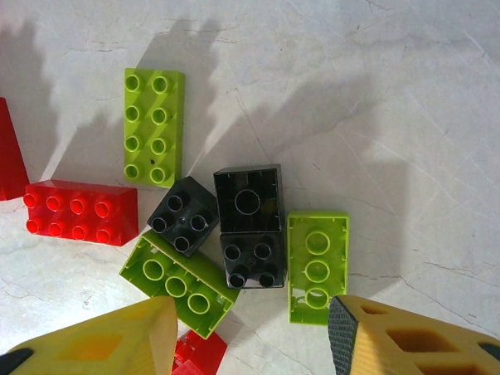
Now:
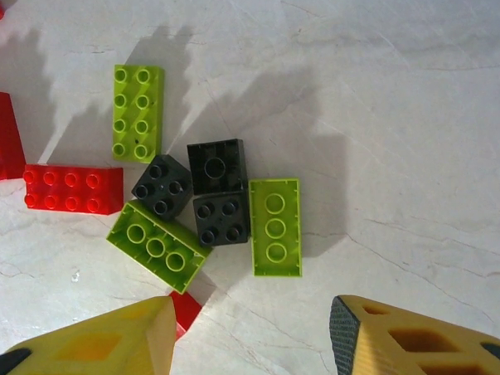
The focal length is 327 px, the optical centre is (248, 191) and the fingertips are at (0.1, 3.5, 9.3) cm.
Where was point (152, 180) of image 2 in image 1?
[171, 211]
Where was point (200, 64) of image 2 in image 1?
[229, 68]
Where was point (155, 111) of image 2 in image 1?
[174, 127]
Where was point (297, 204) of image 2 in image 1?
[345, 245]
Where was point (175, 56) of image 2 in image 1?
[198, 57]
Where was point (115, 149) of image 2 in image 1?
[128, 171]
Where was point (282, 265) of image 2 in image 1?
[323, 312]
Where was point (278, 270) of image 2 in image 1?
[318, 317]
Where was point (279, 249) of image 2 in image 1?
[320, 294]
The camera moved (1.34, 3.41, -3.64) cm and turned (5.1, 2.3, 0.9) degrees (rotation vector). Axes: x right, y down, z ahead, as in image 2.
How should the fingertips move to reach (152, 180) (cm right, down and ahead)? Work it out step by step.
Same point in image 1: (171, 211)
Lens distortion: small
Without the rotation = (171, 211) rotated by (-5.1, -2.3, -0.9) degrees = (157, 242)
Disparity in y = 242 − 180 = 62 px
Pixels from centre = 242 − 191 = 51 px
Depth = (focal length × move down − pixels from centre × move ahead) ÷ disparity = (327 × 3.41 − 51 × (-3.64)) ÷ 62 = (1115.07 − (-185.64)) ÷ 62 = 1300.71 ÷ 62 = 21.0 cm
Right of the camera = (x − centre x) × depth ÷ focal length = (152 − 248) × 21.0 ÷ 327 = -6.2 cm
Down from the camera = (y − centre y) × depth ÷ focal length = (180 − 191) × 21.0 ÷ 327 = -0.7 cm
Offset = (right, down, depth) − fingertips = (-6.2, -0.7, 21.0) − (0.1, 3.5, 9.3) = (-6.3, -4.2, 11.7) cm
If I closed now, would that point be between the fingertips? no
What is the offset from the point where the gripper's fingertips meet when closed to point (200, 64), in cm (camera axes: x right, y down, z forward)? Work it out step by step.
Same point in image 1: (229, 68)
Lens distortion: small
Without the rotation = (229, 68) rotated by (-5.1, -2.3, -0.9) degrees = (215, 100)
Disparity in y = 100 − 64 = 36 px
Pixels from centre = 100 − 191 = -91 px
Depth = (focal length × move down − pixels from centre × move ahead) ÷ disparity = (327 × 3.41 − (-91) × (-3.64)) ÷ 36 = (1115.07 − 331.24) ÷ 36 = 783.83 ÷ 36 = 21.8 cm
Right of the camera = (x − centre x) × depth ÷ focal length = (200 − 248) × 21.8 ÷ 327 = -3.2 cm
Down from the camera = (y − centre y) × depth ÷ focal length = (64 − 191) × 21.8 ÷ 327 = -8.5 cm
Offset = (right, down, depth) − fingertips = (-3.2, -8.5, 21.8) − (0.1, 3.5, 9.3) = (-3.3, -12.0, 12.5) cm
If I closed now, would that point be between the fingertips? no
